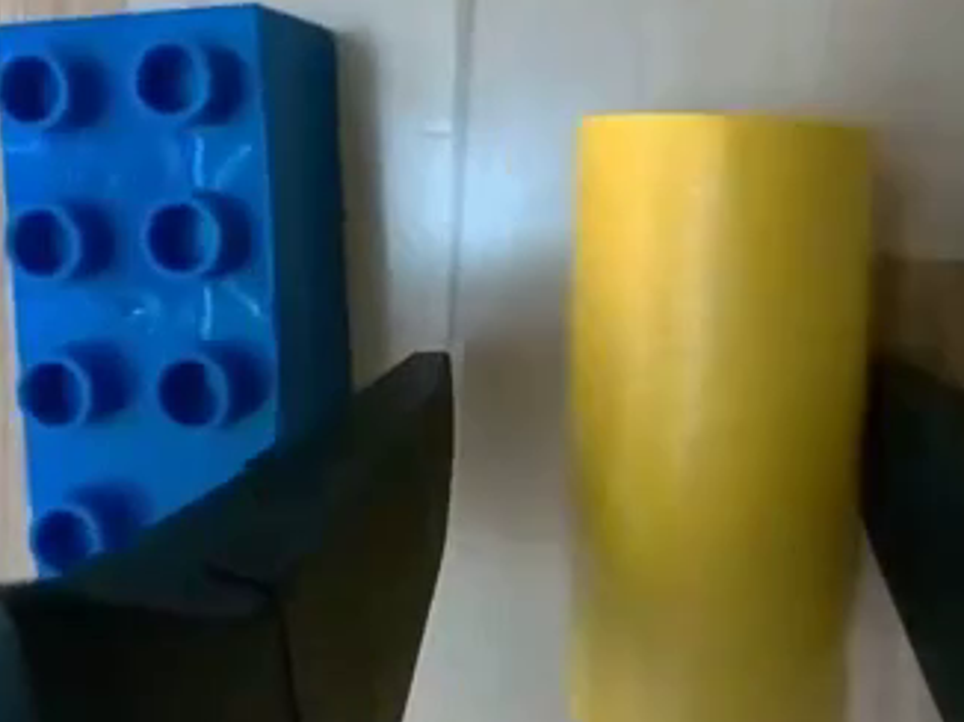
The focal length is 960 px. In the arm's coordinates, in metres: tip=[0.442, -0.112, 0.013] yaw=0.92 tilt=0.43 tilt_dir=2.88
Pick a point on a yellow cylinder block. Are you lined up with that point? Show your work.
Yellow cylinder block: at (723, 412)
Going straight down, the gripper lands at: (655, 409)
Gap right in the image ≈ 0.008 m
Gap up in the image ≈ 0.002 m
Image right, in the arm's axes = (cos(yaw), sin(yaw)) = (cos(0.92), sin(0.92)) = (0.606, 0.796)
Image up, in the arm's axes = (-sin(yaw), cos(yaw)) = (-0.796, 0.606)
Move = gap right × image right + gap up × image up = 0.008 × (0.606, 0.796) + 0.002 × (-0.796, 0.606) = (0.003, 0.008) m
Target = tip + move = (0.442, -0.112) + (0.003, 0.008) = (0.445, -0.104) m
Distance to move = √(0.003² + 0.008²) = 0.009 m
Lined up (within 0.02 m)? 0.009 < 0.02, so yes
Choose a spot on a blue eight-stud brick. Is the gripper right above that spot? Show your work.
Blue eight-stud brick: at (161, 279)
Going straight down, the gripper lands at: (655, 409)
Gap right in the image ≈ -0.049 m
Gap up in the image ≈ 0.015 m
Image right, in the arm's axes = (cos(yaw), sin(yaw)) = (cos(0.92), sin(0.92)) = (0.606, 0.796)
Image up, in the arm's axes = (-sin(yaw), cos(yaw)) = (-0.796, 0.606)
Move = gap right × image right + gap up × image up = -0.049 × (0.606, 0.796) + 0.015 × (-0.796, 0.606) = (-0.042, -0.030) m
Target = tip + move = (0.442, -0.112) + (-0.042, -0.030) = (0.400, -0.142) m
Distance to move = √((-0.042)² + (-0.030)²) = 0.052 m
Lined up (within 0.02 m)? 0.052 ≥ 0.02, so no
